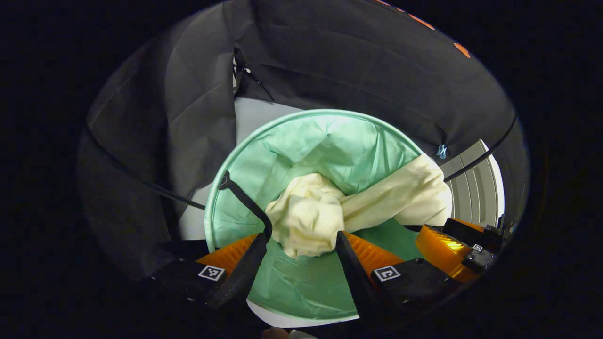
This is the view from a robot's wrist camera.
Q1. Tell me how far into the scene the round mint-green laundry hamper at pixel (330,141) sits, measured from the camera.
[A] 27.7 centimetres
[B] 13.4 centimetres
A1. A

Q2. Who's closer to the camera, pixel (320,77) or the black cloth wall at pixel (353,61)?
[A] the black cloth wall at pixel (353,61)
[B] pixel (320,77)
A2. A

Q3. Which object lies further away from the lens, pixel (385,88) or the black strap at pixel (245,202)?
[A] pixel (385,88)
[B] the black strap at pixel (245,202)
A3. A

Q4. pixel (213,229) or pixel (232,103) nearer to camera
[A] pixel (232,103)
[B] pixel (213,229)
A4. B

Q5. The black strap at pixel (245,202) from pixel (232,103), distance?
[A] 43.3 centimetres
[B] 65.5 centimetres
[C] 149.6 centimetres
[D] 99.0 centimetres
A5. B

